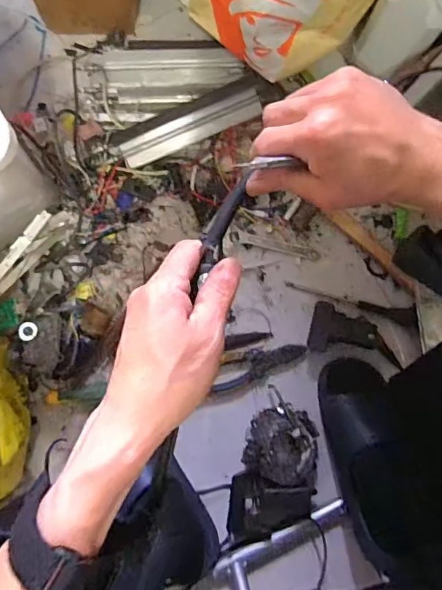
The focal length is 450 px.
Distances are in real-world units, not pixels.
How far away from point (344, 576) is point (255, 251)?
498mm

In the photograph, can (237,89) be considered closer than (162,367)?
No

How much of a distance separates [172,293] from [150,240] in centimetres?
52.5

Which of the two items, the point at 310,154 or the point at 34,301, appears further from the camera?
the point at 34,301

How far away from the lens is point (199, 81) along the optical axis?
761 millimetres

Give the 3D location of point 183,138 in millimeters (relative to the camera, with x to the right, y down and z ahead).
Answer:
(-65, -279, 761)

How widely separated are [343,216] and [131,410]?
1.973ft

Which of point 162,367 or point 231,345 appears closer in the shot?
point 162,367

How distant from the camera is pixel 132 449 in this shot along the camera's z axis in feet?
0.95

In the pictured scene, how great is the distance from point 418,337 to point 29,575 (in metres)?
0.65

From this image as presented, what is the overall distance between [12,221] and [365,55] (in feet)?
2.14

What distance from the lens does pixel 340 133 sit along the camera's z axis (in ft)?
0.86

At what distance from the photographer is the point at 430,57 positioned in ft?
1.98

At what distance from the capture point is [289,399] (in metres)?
0.80

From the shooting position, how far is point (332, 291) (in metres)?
0.80

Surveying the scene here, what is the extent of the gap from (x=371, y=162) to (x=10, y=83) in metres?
0.85

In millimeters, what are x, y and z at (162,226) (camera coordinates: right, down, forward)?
(-104, -128, 802)

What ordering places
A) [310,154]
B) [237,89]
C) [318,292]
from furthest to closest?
[318,292]
[237,89]
[310,154]

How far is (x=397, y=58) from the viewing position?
0.65m

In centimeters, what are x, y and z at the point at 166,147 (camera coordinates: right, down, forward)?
(-9.6, -26.4, 76.5)

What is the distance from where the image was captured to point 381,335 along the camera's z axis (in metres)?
0.79

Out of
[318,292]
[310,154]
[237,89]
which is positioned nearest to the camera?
[310,154]

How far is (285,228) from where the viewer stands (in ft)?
2.62
